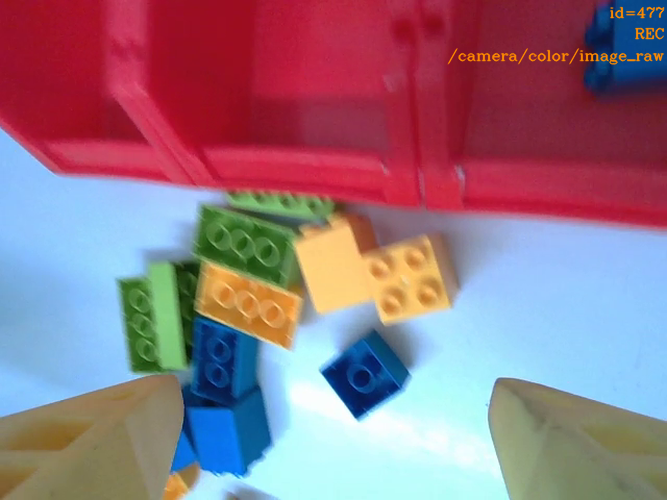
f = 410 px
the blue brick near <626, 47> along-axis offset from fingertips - 9.9 centimetres.
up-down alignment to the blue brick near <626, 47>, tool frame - 7.2 centimetres up.
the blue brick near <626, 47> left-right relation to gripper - Right.
